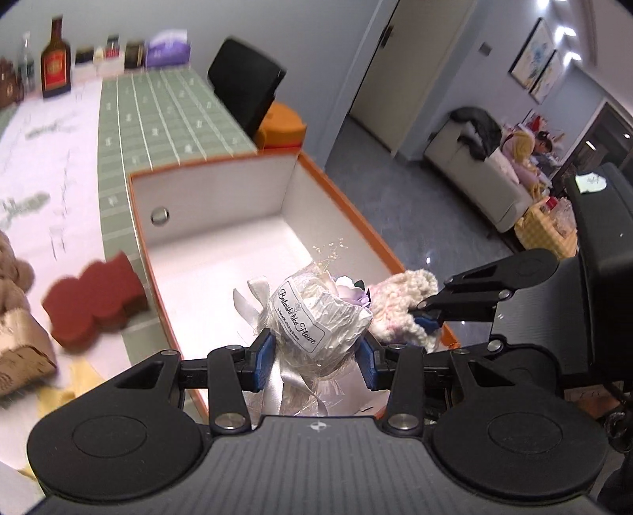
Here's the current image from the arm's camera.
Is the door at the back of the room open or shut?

The door is shut.

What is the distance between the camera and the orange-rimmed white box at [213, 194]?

32.7 centimetres

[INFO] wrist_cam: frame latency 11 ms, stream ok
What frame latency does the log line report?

11 ms

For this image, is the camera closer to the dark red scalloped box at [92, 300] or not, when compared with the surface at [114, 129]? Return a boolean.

True

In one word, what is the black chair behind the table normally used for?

Sitting

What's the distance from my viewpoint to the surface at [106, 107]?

48.7 centimetres

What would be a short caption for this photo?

Robot gripper holding a wrapped bouquet

